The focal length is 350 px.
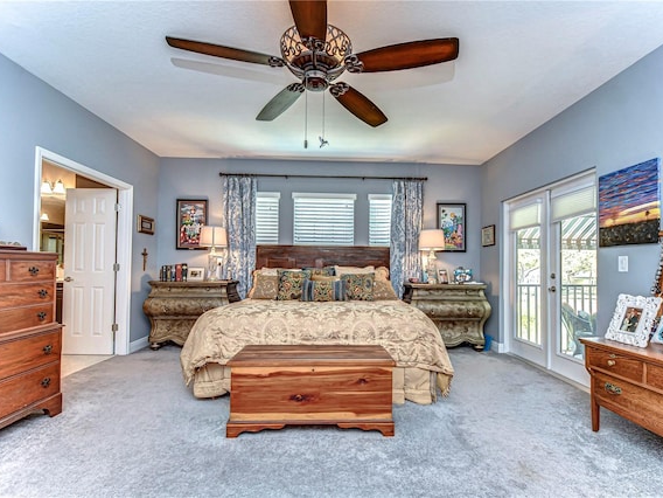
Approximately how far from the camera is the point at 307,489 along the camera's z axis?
179cm

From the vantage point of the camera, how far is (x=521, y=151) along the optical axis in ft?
14.3

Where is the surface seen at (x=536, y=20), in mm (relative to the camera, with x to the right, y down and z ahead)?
(1343, -1494, 2238)

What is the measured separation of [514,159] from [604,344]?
2905mm

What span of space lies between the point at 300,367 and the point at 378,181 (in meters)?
3.71

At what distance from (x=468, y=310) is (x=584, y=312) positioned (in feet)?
4.86

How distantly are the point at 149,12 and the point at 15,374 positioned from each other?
255 centimetres

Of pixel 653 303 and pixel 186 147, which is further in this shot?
pixel 186 147

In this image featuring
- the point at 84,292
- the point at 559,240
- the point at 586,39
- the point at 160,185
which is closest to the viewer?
the point at 586,39

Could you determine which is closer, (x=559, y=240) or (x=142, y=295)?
(x=559, y=240)

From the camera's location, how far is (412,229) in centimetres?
530

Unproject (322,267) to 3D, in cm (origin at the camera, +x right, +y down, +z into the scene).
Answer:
(-13, 27, 523)

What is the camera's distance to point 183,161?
5405 mm

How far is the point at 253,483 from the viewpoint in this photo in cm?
185

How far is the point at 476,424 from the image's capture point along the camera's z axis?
2.51 meters

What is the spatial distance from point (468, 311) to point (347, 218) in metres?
2.23

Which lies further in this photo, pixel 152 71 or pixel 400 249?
pixel 400 249

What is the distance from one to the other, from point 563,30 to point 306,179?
3.66 m

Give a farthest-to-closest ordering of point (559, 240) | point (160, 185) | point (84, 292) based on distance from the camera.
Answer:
point (160, 185) > point (84, 292) > point (559, 240)

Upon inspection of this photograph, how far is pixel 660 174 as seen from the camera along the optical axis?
251 centimetres

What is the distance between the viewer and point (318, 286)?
390 cm

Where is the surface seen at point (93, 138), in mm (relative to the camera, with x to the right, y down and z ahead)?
(-2630, -1224, 3894)

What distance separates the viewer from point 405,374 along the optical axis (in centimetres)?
297
